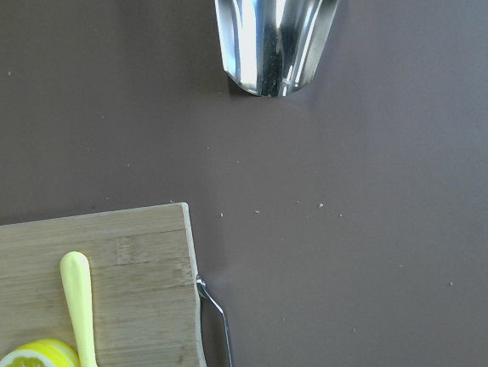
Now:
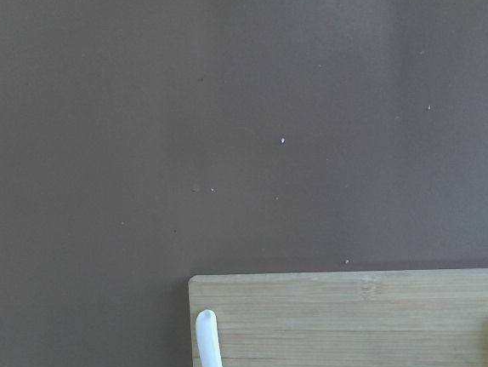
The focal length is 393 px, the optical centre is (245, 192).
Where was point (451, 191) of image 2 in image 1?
[35, 149]
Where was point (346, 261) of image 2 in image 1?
out of view
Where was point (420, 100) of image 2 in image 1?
[0, 67]
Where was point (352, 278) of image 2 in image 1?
out of view
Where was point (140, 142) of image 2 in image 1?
out of view
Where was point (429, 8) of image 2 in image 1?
out of view
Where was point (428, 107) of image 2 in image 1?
[8, 73]
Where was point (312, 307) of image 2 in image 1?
out of view
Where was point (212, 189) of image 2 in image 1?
out of view
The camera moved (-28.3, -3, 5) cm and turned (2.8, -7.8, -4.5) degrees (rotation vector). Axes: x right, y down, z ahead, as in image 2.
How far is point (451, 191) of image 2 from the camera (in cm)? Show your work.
In image 1: (35, 149)
Lens distortion: small
With the camera's turn undone = (35, 149) rotated by (-2.8, 7.8, 4.5) degrees = (103, 157)
Shift in x = 103 - 451 = -348 px
Pixels from centre = 103 - 245 = -142 px
Depth = (focal length · move right - pixels from centre · move ahead) / shift = (393 · (-28.3) - (-142) · 5) / (-348) = (-11121.9 - (-710)) / (-348) = -10411.9 / (-348) = 29.9 cm
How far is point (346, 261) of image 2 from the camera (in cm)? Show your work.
In image 1: out of view, so can't triangulate
Estimated depth ≈ 31.4 cm
